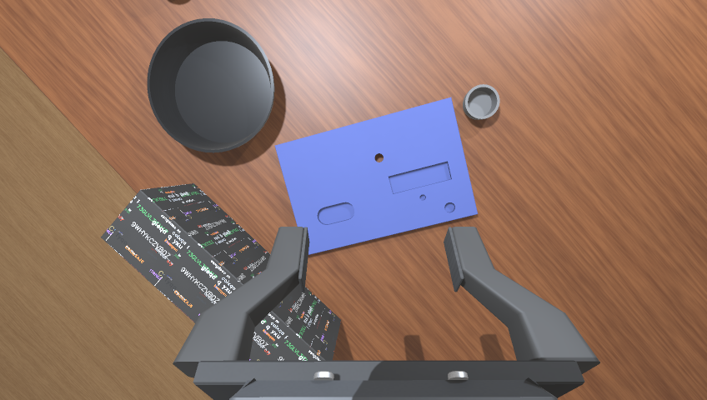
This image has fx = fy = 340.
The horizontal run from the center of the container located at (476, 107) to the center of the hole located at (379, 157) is 12 centimeters.
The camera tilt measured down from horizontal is 83°.
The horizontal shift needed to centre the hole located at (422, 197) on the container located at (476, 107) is 12 centimeters.
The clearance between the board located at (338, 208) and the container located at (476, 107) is 1 centimeter.
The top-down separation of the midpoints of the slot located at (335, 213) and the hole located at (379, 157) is 8 centimeters.
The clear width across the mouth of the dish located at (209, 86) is 13 centimeters.
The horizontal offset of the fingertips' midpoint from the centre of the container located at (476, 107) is 14 centimeters.
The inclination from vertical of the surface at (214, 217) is 0°.
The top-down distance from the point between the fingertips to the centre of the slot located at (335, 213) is 5 centimeters.
